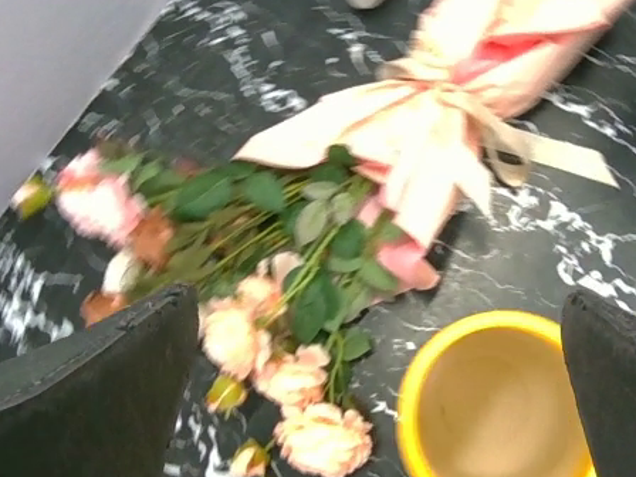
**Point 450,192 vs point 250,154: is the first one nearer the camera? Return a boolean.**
True

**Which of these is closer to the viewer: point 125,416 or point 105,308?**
point 125,416

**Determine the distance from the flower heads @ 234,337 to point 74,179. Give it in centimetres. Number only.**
22.6

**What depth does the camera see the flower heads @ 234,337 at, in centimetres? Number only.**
47.1

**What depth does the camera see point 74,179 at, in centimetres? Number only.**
57.5

